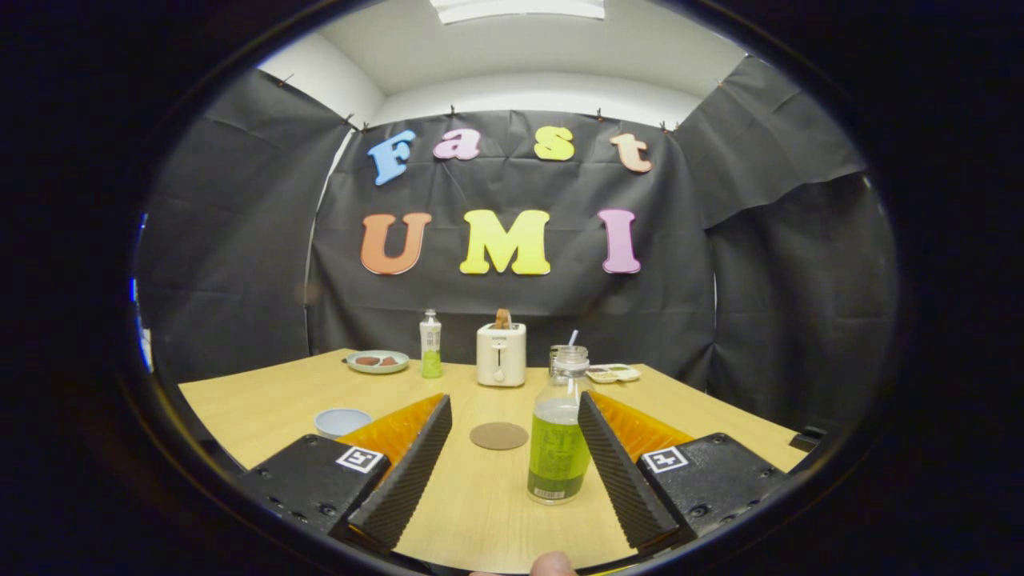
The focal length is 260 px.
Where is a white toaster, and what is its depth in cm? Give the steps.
Position in the image: (501, 354)
Edges: (476, 355), (525, 355)
Apparent size = 525 - 476 = 49 px
True size ≈ 12.3 cm
Distance from the camera = focal length · true size / apparent size = 260 · 12.3 / 49 = 65.3 cm
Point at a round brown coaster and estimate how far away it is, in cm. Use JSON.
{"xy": [498, 435], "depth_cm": 35.7}
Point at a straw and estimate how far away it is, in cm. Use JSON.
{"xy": [574, 338], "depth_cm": 74.5}
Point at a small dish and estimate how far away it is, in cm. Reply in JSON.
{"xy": [613, 374], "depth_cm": 67.9}
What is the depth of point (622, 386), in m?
0.615
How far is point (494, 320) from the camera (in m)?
0.919
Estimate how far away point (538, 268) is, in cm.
94.4
